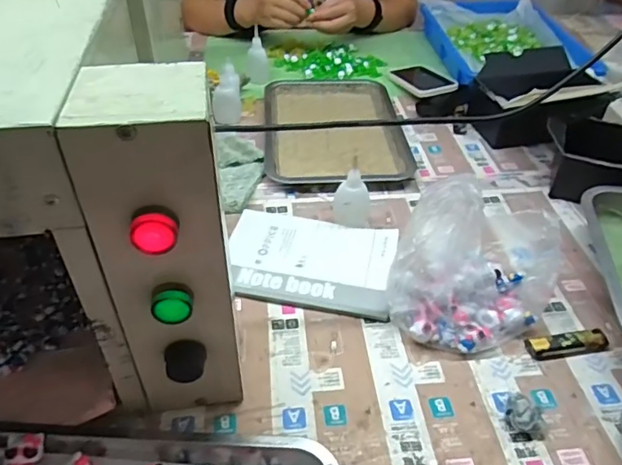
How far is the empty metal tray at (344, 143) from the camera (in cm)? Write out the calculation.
Opposite edges: (264, 148), (410, 149)
True size ≈ 23.6 cm
Size in the image = √((410 - 264)² + (149 - 148)²) = 146 px
Focal length ≈ 520 px
Distance from the camera = focal length × true size / size in the image = 520 × 23.6 / 146 = 84.1 cm
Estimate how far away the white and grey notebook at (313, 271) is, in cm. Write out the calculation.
Opposite edges: (228, 252), (389, 273)
True size ≈ 18.9 cm
Size in the image = √((389 - 228)² + (273 - 252)²) = 162 px
Distance from the camera = focal length × true size / size in the image = 520 × 18.9 / 162 = 60.7 cm
